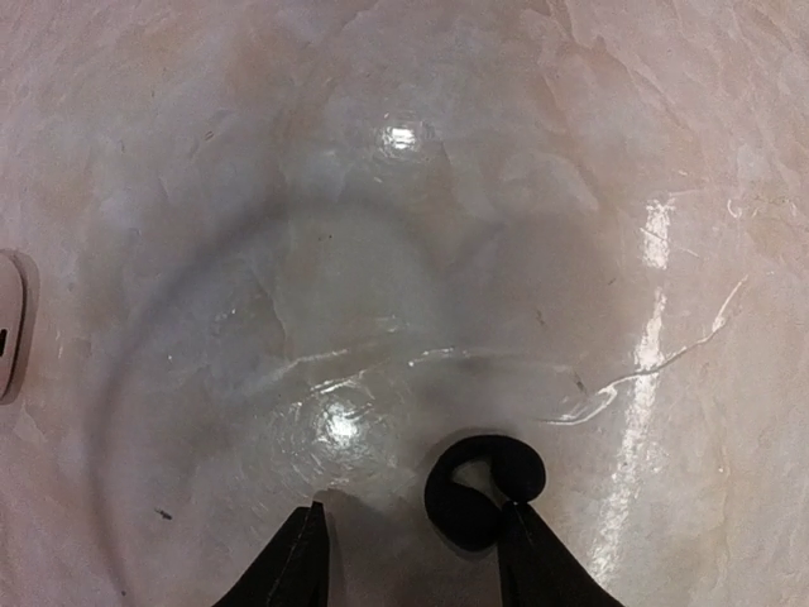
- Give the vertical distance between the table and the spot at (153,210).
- About 0.0 inches
